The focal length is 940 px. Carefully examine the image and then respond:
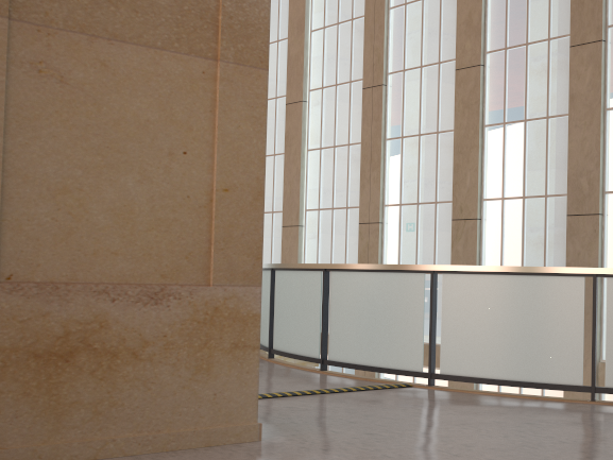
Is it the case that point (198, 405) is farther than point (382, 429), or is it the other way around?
point (382, 429)

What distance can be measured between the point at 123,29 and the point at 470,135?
1409 cm

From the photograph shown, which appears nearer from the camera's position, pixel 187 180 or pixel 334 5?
pixel 187 180

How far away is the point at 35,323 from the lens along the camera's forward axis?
25.1 ft

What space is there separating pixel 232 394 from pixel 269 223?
62.3ft

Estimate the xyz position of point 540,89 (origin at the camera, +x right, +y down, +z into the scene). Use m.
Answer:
(5.01, -3.01, 19.89)

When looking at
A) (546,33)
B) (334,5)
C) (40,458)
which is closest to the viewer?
(40,458)

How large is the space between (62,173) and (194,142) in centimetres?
128

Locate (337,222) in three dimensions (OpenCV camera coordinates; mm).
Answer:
(832, -198, 25141)

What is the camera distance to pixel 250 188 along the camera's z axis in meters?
8.91

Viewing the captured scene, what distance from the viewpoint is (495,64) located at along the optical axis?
2095 cm

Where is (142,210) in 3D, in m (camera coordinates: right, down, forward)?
(-1.41, -0.16, 8.28)

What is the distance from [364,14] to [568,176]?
8.08 m

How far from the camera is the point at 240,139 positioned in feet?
29.1

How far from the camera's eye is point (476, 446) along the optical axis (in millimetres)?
8733

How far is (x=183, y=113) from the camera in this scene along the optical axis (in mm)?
8539

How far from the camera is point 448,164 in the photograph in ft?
72.0

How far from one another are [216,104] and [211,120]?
0.52 feet

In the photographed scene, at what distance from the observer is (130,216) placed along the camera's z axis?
8.20 meters

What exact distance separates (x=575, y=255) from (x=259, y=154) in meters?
11.5

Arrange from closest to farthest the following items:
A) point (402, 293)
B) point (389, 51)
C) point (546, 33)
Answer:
1. point (402, 293)
2. point (546, 33)
3. point (389, 51)

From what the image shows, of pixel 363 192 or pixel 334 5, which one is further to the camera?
pixel 334 5

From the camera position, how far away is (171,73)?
27.8ft
